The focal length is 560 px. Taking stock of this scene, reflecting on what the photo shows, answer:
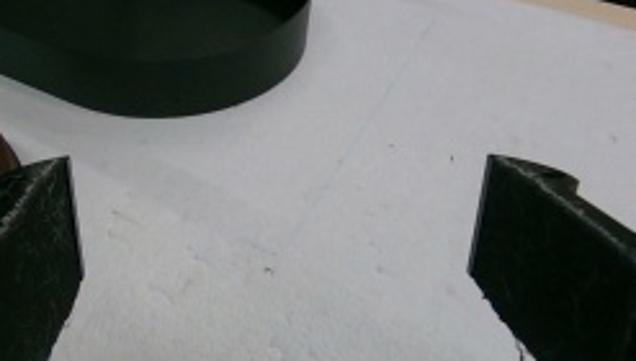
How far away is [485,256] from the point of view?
0.113 metres

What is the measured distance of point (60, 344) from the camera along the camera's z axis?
163 millimetres

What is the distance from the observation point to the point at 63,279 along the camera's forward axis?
9.5 centimetres

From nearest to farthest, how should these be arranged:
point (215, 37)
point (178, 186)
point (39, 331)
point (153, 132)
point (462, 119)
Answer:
point (39, 331), point (178, 186), point (153, 132), point (462, 119), point (215, 37)

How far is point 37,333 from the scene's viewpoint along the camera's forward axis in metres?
0.083

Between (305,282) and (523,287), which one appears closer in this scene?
(523,287)

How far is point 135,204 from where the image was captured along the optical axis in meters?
0.209

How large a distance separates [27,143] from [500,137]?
20.8 centimetres

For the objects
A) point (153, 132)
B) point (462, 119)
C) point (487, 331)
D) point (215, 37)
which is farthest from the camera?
point (215, 37)

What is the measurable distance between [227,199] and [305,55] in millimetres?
115

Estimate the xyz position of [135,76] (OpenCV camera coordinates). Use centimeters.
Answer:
(-7.8, -4.5, 23.4)

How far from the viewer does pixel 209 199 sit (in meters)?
0.216

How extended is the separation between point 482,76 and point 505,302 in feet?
0.704

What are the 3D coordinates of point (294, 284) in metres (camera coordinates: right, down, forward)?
(-0.008, 0.036, 0.191)

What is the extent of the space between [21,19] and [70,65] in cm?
10.0

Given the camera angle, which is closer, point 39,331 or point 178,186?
point 39,331

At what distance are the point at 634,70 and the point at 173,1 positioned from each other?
0.251 m

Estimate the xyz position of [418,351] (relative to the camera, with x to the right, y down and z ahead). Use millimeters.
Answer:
(31, 54, 178)

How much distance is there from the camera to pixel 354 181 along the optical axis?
0.232 meters

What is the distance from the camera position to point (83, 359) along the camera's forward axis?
0.160 metres

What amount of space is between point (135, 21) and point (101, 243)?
164 millimetres

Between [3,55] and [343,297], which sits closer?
[343,297]

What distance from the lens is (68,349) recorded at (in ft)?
0.530
